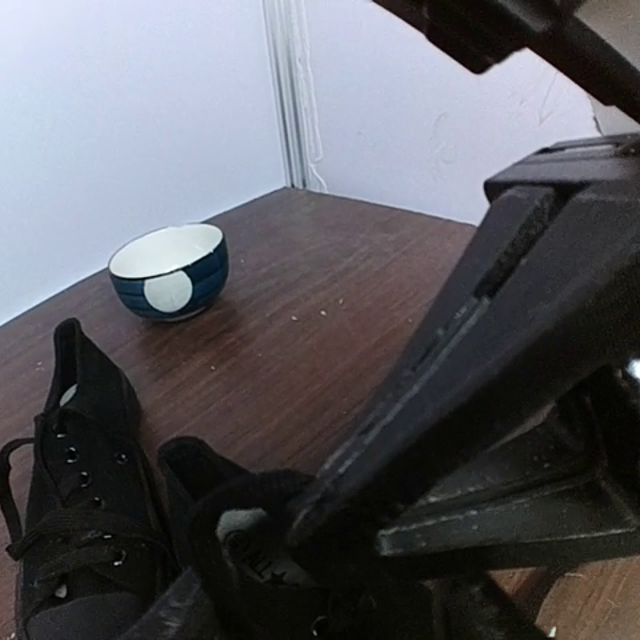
planar TCP move to the shoe at column 94, row 550: Left by 0.11 m; down by 0.07 m.
the bowl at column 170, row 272 lateral side vs the fingertips: Left.
depth reading for the bowl: 0.34 m.
